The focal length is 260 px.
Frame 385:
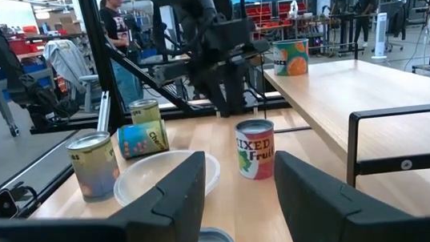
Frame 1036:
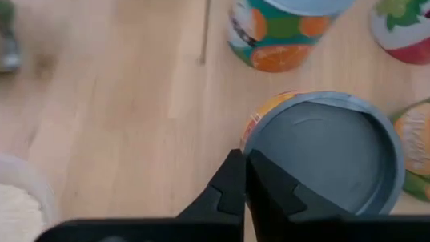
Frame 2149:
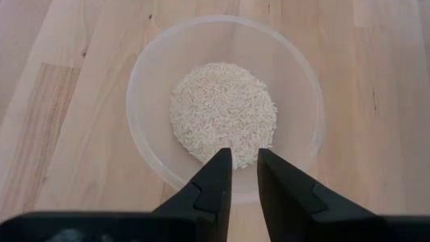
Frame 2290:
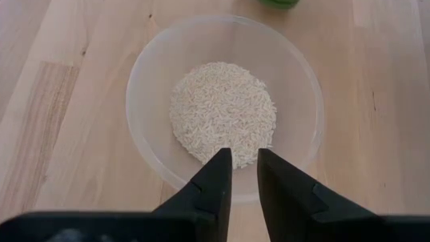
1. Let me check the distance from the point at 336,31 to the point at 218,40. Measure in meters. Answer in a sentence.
As the crow flies, the point at 336,31 to the point at 218,40 is 0.16 m.
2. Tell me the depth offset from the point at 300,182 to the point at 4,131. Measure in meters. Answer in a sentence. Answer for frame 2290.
Compared with the point at 300,182, the point at 4,131 is farther from the lens by 0.14 m.
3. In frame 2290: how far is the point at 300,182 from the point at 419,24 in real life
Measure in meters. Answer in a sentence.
distance from the point at 419,24 to the point at 300,182 is roughly 0.37 m
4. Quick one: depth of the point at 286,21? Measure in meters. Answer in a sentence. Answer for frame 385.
From the lens, the point at 286,21 is about 4.26 m away.
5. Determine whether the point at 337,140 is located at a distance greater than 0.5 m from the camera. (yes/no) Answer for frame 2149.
no
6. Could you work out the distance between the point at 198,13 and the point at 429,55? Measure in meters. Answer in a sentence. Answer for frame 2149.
Measured point to point, the point at 198,13 and the point at 429,55 are 0.28 m apart.
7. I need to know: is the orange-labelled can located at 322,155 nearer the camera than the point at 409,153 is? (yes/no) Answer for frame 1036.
yes
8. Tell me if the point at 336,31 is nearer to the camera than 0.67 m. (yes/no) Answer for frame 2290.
yes
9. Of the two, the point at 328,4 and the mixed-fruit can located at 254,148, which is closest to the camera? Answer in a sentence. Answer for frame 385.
Comparing the point at 328,4 and the mixed-fruit can located at 254,148, the smaller distance from the camera belongs to the mixed-fruit can located at 254,148.
